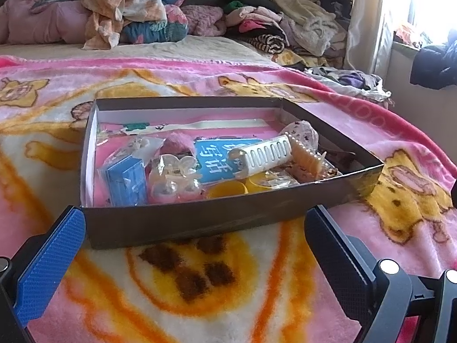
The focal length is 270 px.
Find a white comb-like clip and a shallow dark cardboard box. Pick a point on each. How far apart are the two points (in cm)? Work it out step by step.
White comb-like clip: at (253, 159), depth ≈ 23.1 cm
Shallow dark cardboard box: at (111, 227), depth ≈ 16.9 cm
Gap across the image ≈ 11.5 cm
Depth gap = 23.1 - 16.9 = 6.2 cm
Distance = sqrt(gap across the image^2 + depth gap^2) = sqrt(11.5^2 + 6.2^2) = 13.1 cm
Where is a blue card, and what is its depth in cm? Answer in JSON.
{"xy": [211, 153], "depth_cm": 31.1}
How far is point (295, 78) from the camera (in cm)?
71.2
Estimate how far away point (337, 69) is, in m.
1.526
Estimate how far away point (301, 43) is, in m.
1.628
